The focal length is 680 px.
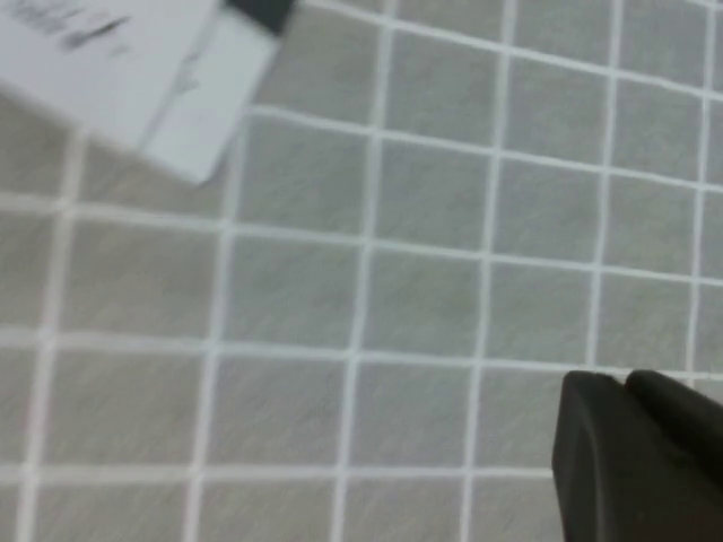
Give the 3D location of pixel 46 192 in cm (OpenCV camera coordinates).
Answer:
(-9.7, -2.8, 21.8)

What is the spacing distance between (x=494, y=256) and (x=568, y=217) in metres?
0.04

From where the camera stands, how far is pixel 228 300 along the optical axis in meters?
0.24

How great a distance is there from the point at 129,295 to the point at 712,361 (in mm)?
248

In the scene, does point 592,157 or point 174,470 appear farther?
point 592,157

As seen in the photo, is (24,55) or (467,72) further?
(467,72)

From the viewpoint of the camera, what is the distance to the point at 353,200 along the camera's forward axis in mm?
251

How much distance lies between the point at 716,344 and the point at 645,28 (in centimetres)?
14.1

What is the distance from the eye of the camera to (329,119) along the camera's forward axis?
24.9 cm

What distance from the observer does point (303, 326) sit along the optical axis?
9.59 inches

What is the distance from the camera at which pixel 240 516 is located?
9.24 inches

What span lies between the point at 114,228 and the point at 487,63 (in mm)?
154

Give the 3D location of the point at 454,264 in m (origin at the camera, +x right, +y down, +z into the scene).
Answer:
(0.039, -0.006, 0.264)

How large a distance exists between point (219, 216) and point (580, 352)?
15.6cm

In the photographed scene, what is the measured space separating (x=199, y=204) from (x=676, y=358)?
21.2cm

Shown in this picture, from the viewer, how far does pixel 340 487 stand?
0.809 ft

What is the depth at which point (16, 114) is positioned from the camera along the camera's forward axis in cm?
21.2

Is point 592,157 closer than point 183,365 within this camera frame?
No

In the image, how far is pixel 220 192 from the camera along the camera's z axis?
9.25 inches

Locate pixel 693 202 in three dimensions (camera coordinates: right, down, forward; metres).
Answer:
(0.147, -0.034, 0.301)

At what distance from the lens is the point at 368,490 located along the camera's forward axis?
0.25 m
